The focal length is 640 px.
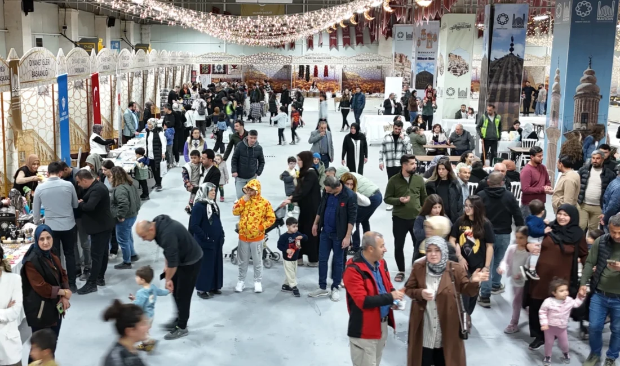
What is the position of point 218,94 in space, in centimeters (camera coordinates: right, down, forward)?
(-305, -294, 2142)

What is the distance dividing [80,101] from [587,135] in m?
9.98

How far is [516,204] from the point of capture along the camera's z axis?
6.33 metres

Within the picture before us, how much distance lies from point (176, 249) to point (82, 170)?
6.52ft

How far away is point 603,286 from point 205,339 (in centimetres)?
349

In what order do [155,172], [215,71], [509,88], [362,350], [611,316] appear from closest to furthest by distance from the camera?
[362,350]
[611,316]
[155,172]
[509,88]
[215,71]

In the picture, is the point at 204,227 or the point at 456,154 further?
the point at 456,154

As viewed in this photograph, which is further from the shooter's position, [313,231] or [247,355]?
[313,231]

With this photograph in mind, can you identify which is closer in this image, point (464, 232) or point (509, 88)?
point (464, 232)

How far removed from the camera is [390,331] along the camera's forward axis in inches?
244

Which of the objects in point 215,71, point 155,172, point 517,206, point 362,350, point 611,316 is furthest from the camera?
point 215,71

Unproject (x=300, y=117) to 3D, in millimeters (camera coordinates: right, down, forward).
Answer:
(-308, -2153, 21266)

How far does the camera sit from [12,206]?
727 centimetres

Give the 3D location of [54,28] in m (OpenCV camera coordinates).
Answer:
(-9.96, -6.02, 25.11)

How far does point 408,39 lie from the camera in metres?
29.2

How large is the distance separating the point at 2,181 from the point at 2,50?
1320 cm

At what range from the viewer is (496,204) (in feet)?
21.0

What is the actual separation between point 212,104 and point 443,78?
7.48 meters

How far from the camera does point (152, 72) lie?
2130 cm

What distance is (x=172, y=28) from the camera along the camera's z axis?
120 feet

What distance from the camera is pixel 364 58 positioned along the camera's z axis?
3481 centimetres

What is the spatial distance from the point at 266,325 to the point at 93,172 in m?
4.37

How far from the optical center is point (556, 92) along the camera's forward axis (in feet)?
40.8
